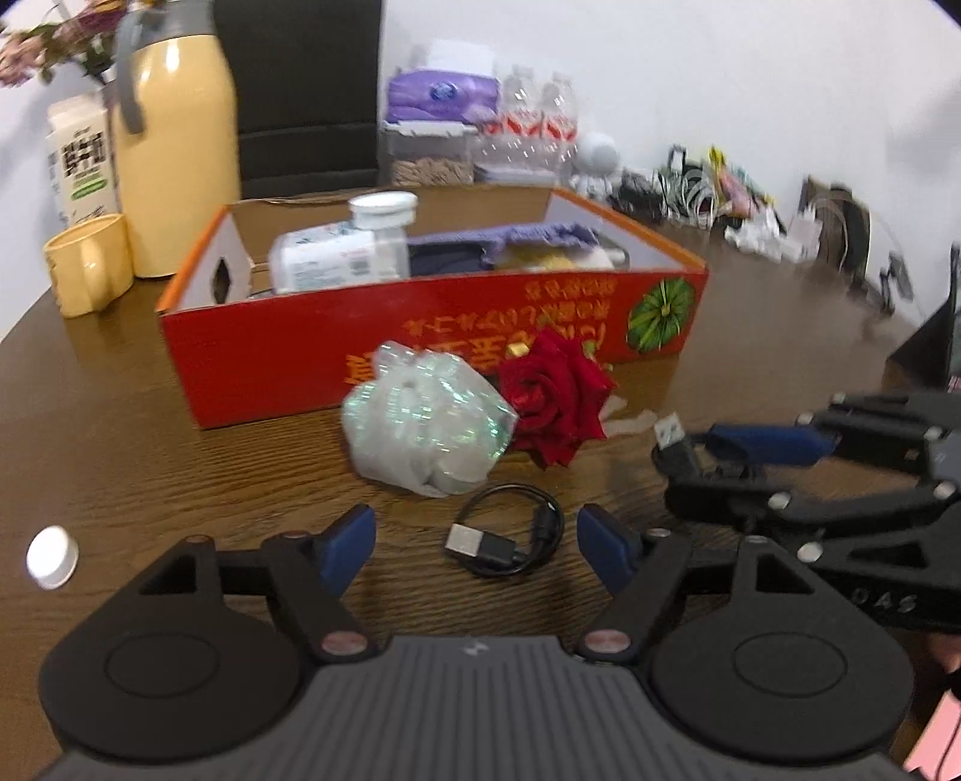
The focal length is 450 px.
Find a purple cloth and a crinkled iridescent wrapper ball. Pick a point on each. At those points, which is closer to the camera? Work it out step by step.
Purple cloth: pixel (540, 237), depth ≈ 26.3 cm
Crinkled iridescent wrapper ball: pixel (421, 426), depth ≈ 16.1 cm
Comparison: 16.1 < 26.3
Closer to the camera: crinkled iridescent wrapper ball
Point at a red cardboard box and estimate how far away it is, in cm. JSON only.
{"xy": [421, 336], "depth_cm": 21.9}
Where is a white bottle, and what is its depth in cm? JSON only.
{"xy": [343, 252], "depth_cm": 24.2}
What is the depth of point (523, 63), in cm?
55.0
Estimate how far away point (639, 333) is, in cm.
27.6
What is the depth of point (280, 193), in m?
0.48
